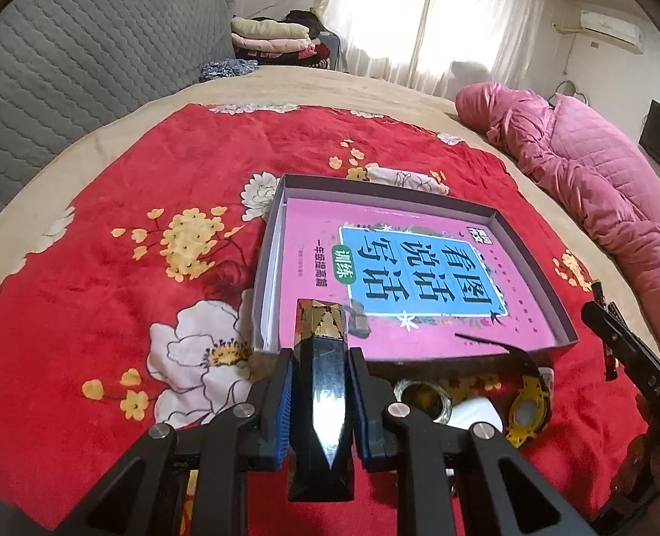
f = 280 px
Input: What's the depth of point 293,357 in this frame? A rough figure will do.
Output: Maybe 11 cm.
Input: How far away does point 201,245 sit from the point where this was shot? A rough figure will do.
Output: About 25 cm from the camera.
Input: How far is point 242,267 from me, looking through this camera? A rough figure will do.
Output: 24 cm.
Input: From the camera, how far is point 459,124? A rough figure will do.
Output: Estimated at 94 cm.
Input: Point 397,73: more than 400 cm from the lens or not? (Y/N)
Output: N.
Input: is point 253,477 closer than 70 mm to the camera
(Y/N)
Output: N.
